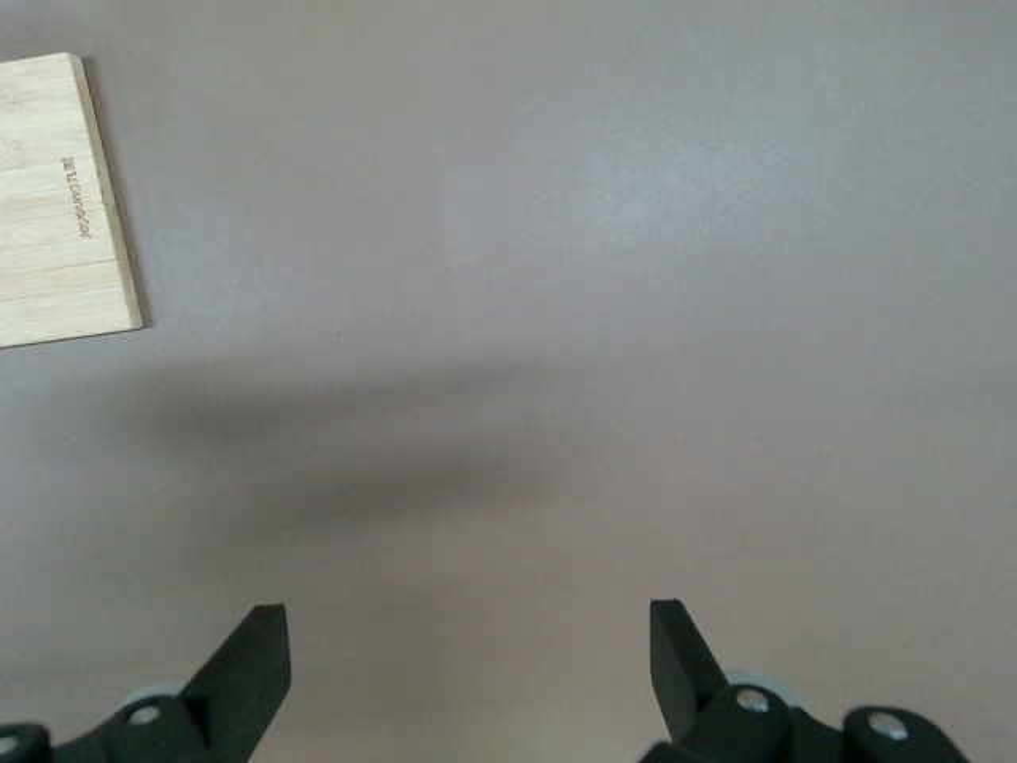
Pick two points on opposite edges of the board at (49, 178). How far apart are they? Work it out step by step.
Actual span ~ 23.6 cm
Opposite edges: (34, 60), (71, 337)
Apparent span = sqrt((71 - 34)**2 + (337 - 60)**2) = 279 px
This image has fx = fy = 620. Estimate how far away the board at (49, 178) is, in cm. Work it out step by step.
Depth = focal length * actual span / apparent span = 620 * 23.6 / 279 = 52.4 cm
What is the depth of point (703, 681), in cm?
11.4
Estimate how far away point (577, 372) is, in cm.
55.1
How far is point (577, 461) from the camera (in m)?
0.57
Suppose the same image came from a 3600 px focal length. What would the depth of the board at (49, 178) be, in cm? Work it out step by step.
Depth = focal length * actual span / apparent span = 3600 * 23.6 / 279 = 304.5 cm
